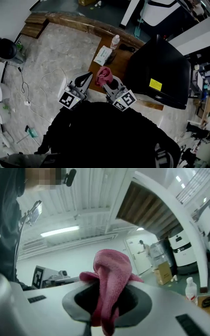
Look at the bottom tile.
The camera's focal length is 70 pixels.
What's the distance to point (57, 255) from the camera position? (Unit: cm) 263.7 cm
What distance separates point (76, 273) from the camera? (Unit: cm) 259.2 cm
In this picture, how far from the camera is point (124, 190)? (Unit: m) 1.166 m
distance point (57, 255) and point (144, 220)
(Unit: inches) 150.7 in
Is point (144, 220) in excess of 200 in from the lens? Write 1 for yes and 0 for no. 0
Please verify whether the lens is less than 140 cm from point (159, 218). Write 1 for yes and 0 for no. 0
